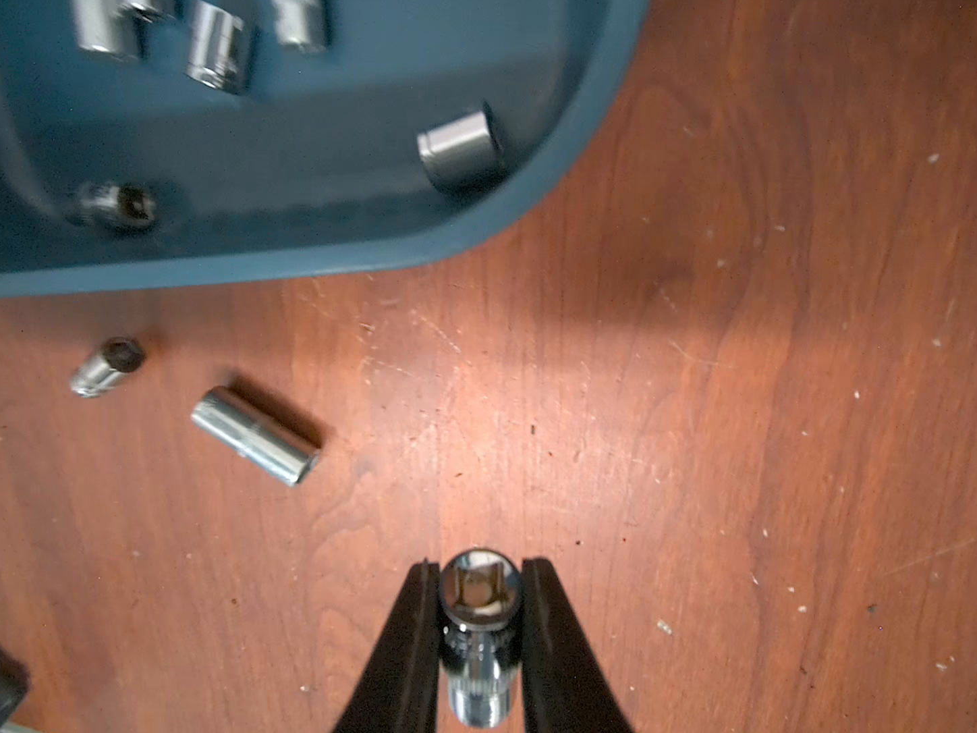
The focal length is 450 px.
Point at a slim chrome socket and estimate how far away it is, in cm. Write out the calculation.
Position in the image: (286, 455)
Opposite edges: (200, 400), (310, 471)
Apparent size = √((310 − 200)² + (471 − 400)²) = 131 px
Actual size ≈ 4.9 cm
Depth = focal length × actual size / apparent size = 450 × 4.9 / 131 = 16.8 cm
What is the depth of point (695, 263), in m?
0.138
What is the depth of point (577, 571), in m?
0.172
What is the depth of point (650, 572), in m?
0.167
